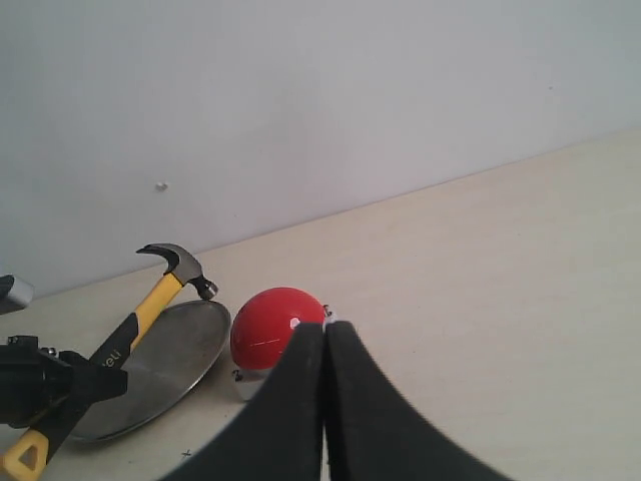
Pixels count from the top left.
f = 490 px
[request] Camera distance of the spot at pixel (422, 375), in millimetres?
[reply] Maybe 394 mm.
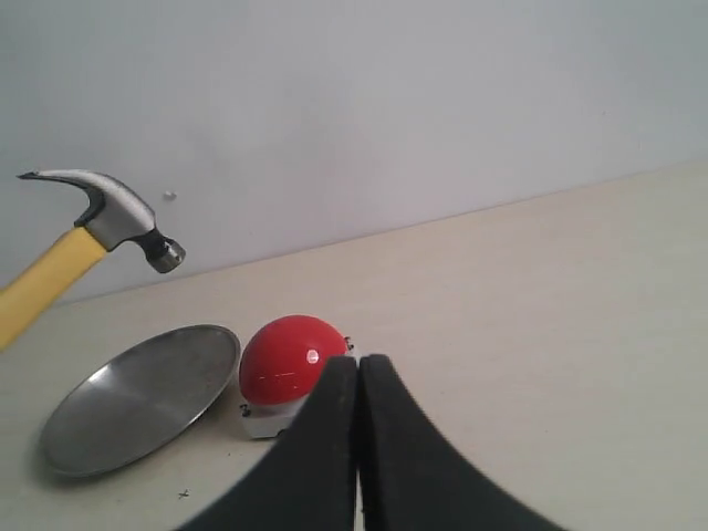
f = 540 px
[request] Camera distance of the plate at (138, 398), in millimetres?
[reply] Maybe 555 mm.
